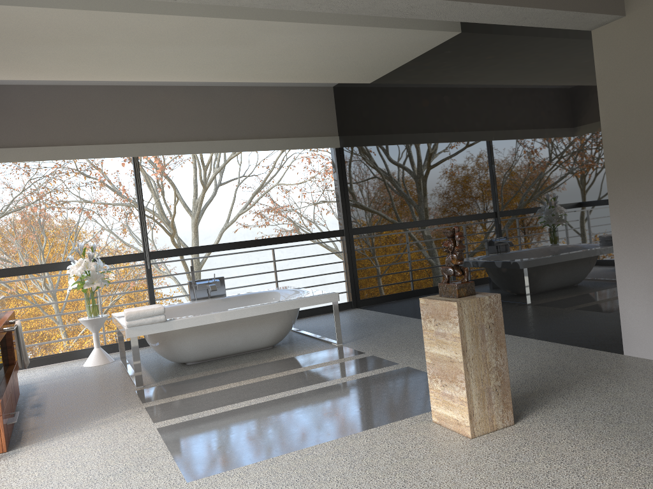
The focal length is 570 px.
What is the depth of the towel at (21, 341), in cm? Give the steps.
Endpoints: (17, 319), (25, 369)
Actual span ≈ 38.7 cm
Span in pixels = sqrt((25 - 17)^2 + (369 - 319)^2) = 51 px
Distance = focal length * actual span / span in pixels = 570 * 38.7 / 51 = 432.5 cm
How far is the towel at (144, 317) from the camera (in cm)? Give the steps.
Endpoints: (124, 318), (165, 312)
Actual span ≈ 34.7 cm
Span in pixels = sqrt((165 - 124)^2 + (318 - 312)^2) = 41 px
Distance = focal length * actual span / span in pixels = 570 * 34.7 / 41 = 482.4 cm
